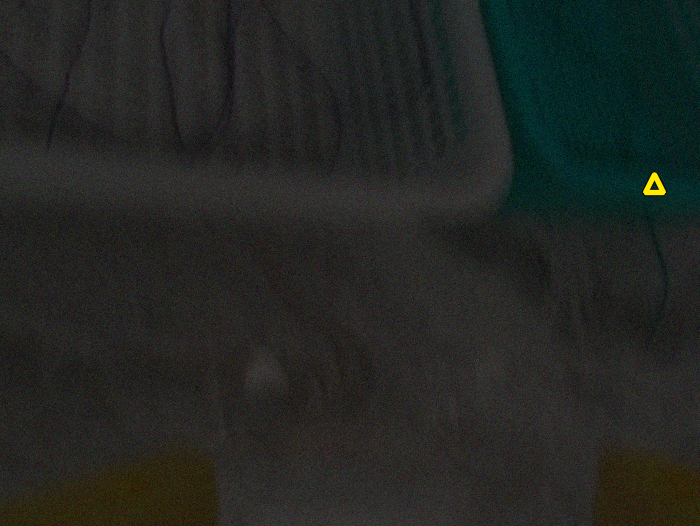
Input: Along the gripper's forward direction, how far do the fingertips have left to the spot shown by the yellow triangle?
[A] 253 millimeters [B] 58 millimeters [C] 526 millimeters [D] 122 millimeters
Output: [A] 253 millimeters
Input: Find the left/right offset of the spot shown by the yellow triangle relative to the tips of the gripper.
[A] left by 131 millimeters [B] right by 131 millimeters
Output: [B] right by 131 millimeters
